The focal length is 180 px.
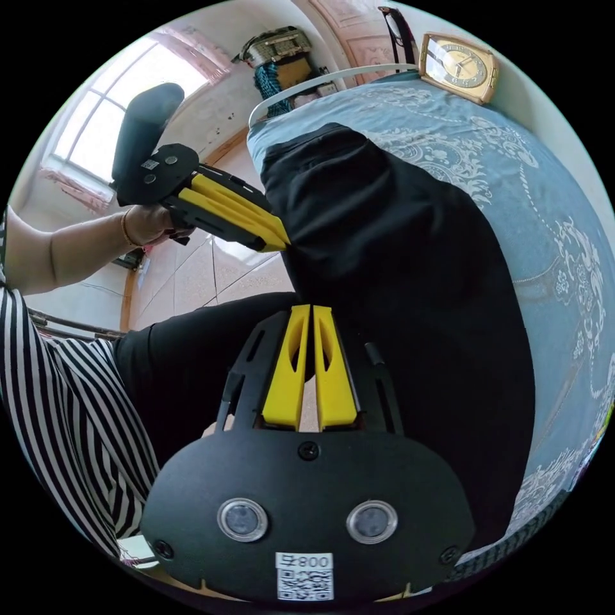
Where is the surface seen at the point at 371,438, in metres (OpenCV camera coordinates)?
(0.019, 0.038, 0.047)

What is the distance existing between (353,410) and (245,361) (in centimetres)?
5.2

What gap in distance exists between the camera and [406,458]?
40 millimetres

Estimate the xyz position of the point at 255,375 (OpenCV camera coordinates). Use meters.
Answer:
(-0.024, 0.026, 0.073)

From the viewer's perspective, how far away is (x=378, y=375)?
75 mm

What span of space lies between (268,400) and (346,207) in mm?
198

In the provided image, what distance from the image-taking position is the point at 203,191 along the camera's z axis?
119 mm

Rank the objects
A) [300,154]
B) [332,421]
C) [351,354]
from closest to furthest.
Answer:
[332,421] < [351,354] < [300,154]

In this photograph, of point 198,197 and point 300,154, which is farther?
point 300,154

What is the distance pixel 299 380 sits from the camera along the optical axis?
2.87 inches

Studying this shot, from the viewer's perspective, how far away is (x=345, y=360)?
0.268ft

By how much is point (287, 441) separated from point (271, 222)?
162 millimetres

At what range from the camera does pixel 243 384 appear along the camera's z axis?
0.236 ft

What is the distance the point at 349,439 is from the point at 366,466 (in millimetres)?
10

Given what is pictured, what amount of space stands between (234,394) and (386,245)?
0.171 meters

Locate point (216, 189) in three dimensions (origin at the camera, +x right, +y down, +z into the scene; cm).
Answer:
(-8.3, -11.1, 12.4)

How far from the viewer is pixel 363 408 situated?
0.062m

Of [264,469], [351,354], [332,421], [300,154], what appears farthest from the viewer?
[300,154]

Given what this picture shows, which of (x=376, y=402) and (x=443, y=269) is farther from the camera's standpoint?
(x=443, y=269)

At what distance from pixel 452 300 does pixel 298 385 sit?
0.155 meters

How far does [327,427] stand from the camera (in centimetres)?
5.9

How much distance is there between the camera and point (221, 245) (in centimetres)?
107.3

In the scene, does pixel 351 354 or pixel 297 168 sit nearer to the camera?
pixel 351 354
